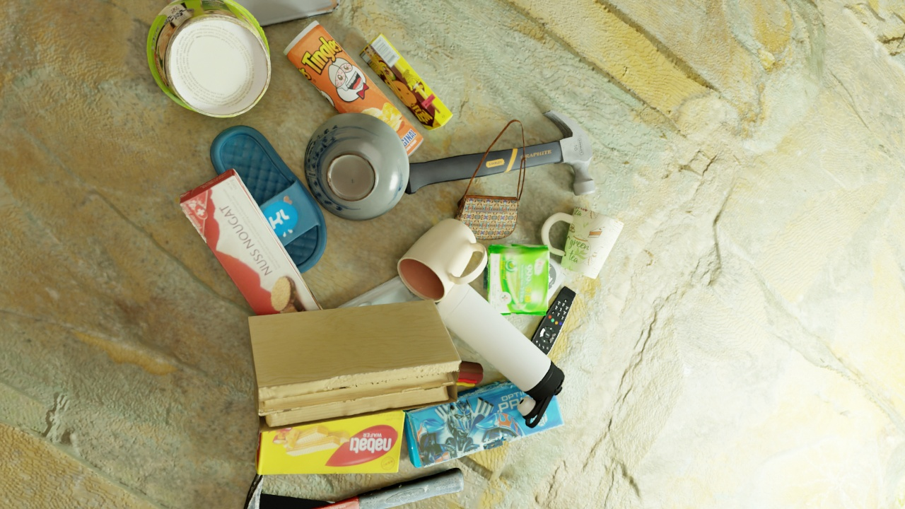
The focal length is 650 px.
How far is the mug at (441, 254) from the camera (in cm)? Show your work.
Edge pixels: (408, 289), (475, 236)
True size across the line of sight ≈ 12.1 cm
Size in pixels = √((475 − 408)² + (289 − 236)²) = 85 px
Depth = focal length × true size ÷ size in pixels = 650 × 12.1 ÷ 85 = 92.5 cm
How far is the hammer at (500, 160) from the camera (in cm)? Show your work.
Edge pixels: (410, 164), (589, 165)
True size across the line of sight ≈ 27.3 cm
Size in pixels = √((589 − 410)² + (165 − 164)²) = 179 px
Depth = focal length × true size ÷ size in pixels = 650 × 27.3 ÷ 179 = 99.1 cm
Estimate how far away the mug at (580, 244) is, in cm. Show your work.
Edge pixels: (545, 220), (610, 252)
True size across the line of sight ≈ 11.4 cm
Size in pixels = √((610 − 545)² + (252 − 220)²) = 72 px
Depth = focal length × true size ÷ size in pixels = 650 × 11.4 ÷ 72 = 102.9 cm
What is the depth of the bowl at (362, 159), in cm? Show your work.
Edge pixels: (356, 113), (356, 220)
True size across the line of sight ≈ 14.3 cm
Size in pixels = 220 − 113 = 107 px
Depth = focal length × true size ÷ size in pixels = 650 × 14.3 ÷ 107 = 86.9 cm
